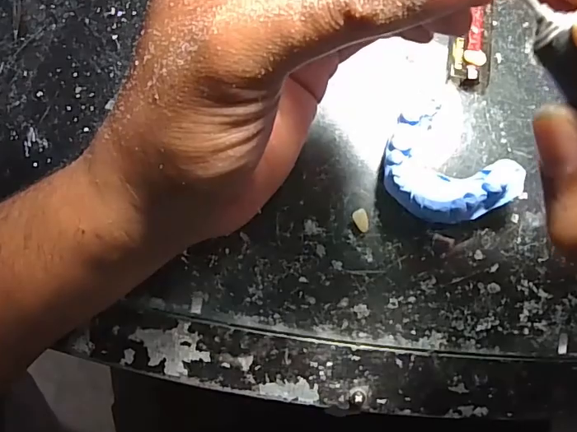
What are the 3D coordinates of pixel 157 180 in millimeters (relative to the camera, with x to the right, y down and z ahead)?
(-38, -10, 142)

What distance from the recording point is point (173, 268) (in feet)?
0.78

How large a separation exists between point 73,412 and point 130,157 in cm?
103.8

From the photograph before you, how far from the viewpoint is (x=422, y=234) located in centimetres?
23.3

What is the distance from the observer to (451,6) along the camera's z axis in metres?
0.12

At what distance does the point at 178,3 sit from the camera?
0.441 ft

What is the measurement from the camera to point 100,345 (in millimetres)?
235

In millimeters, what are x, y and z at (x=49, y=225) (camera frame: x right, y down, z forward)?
(-80, 4, 156)

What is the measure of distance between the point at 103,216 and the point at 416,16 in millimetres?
109

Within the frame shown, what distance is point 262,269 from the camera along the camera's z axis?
0.23 m

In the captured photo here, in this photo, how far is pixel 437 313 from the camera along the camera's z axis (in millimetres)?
228

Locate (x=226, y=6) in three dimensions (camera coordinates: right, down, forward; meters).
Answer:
(-0.017, -0.054, 0.124)

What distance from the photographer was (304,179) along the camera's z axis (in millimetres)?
239

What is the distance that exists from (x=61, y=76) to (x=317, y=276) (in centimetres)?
17.4

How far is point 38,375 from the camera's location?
1006mm
